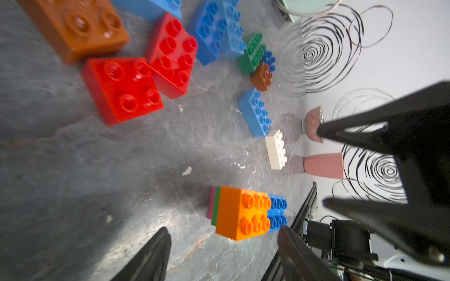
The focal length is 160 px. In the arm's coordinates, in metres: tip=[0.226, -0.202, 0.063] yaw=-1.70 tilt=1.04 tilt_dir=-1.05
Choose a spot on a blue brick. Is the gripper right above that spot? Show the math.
Blue brick: pixel (278, 214)
Spot straight below the gripper: (168, 212)
Offset right in the picture ~ 0.092 m
Offset up in the picture ~ -0.015 m
Picture right, in the arm's axes = (cos(yaw), sin(yaw)) = (cos(-1.70), sin(-1.70)) = (-0.129, -0.992)
Picture up, in the arm's axes = (-sin(yaw), cos(yaw)) = (0.992, -0.129)
Move = offset right * picture right + offset up * picture up = 0.092 * (-0.129, -0.992) + (-0.015) * (0.992, -0.129) = (-0.027, -0.089) m
New position = tip + move = (0.226, -0.202) + (-0.027, -0.089) = (0.199, -0.291) m
Length of the move = sqrt((-0.027)**2 + (-0.089)**2) = 0.093 m
Lined up (within 0.02 m)? 0.093 >= 0.02, so no
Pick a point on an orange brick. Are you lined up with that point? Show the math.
Orange brick: pixel (241, 214)
Spot straight below the gripper: (168, 212)
Offset right in the picture ~ 0.018 m
Offset up in the picture ~ 0.004 m
Picture right, in the arm's axes = (cos(yaw), sin(yaw)) = (cos(-1.70), sin(-1.70)) = (-0.129, -0.992)
Picture up, in the arm's axes = (-sin(yaw), cos(yaw)) = (0.992, -0.129)
Move = offset right * picture right + offset up * picture up = 0.018 * (-0.129, -0.992) + 0.004 * (0.992, -0.129) = (0.002, -0.018) m
New position = tip + move = (0.226, -0.202) + (0.002, -0.018) = (0.228, -0.220) m
Length of the move = sqrt(0.002**2 + (-0.018)**2) = 0.018 m
Lined up (within 0.02 m)? 0.018 < 0.02, so yes
